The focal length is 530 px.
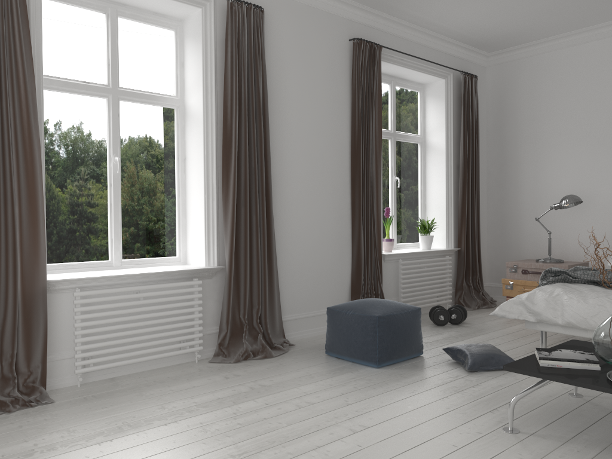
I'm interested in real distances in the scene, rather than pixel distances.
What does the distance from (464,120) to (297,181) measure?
2575mm

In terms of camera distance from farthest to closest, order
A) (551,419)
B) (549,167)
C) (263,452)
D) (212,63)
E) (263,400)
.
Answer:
(549,167) > (212,63) > (263,400) > (551,419) > (263,452)

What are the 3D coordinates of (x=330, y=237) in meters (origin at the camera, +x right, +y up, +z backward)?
(0.22, -0.07, -4.81)

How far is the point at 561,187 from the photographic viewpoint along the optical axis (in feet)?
19.4

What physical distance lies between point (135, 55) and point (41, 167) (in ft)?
4.24

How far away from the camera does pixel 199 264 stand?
4052 mm

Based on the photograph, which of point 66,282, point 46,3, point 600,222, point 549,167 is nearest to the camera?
point 66,282

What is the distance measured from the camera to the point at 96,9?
375cm

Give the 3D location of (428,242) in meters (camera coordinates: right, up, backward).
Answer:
(1.36, -0.14, -5.92)

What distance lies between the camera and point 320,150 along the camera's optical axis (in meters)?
4.73

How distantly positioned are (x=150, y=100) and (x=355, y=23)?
216cm

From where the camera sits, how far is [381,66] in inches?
216

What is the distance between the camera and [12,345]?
297 centimetres

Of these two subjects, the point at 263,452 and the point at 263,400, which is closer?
the point at 263,452

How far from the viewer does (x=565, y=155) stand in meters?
5.88

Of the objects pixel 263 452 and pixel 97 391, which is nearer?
pixel 263 452

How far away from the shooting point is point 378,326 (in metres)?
3.62

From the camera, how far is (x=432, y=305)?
5682 mm

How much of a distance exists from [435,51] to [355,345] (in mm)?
3702

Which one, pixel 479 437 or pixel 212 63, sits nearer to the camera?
pixel 479 437

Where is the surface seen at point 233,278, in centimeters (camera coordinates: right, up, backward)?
(-55, -37, -402)

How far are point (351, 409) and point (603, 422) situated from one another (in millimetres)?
1255

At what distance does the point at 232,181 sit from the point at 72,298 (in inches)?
53.4
